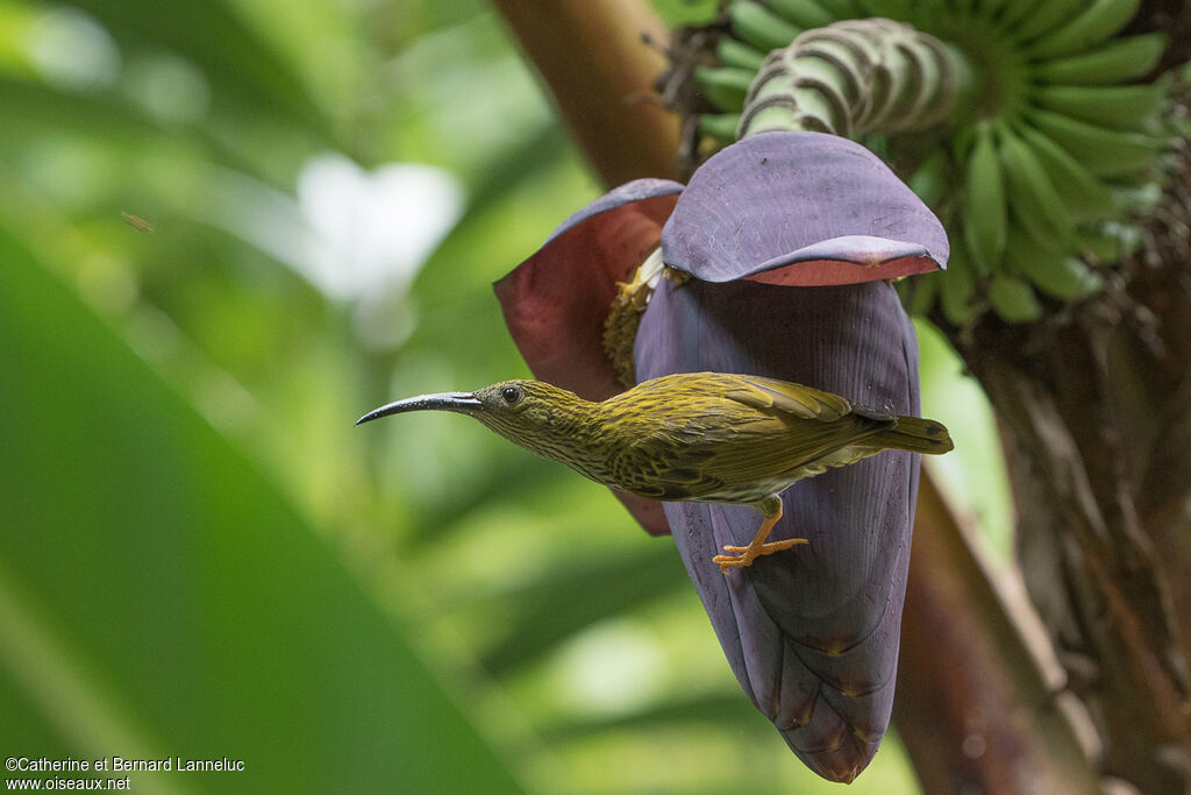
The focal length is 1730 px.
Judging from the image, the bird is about 156mm long.
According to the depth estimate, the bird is 455mm from the camera.
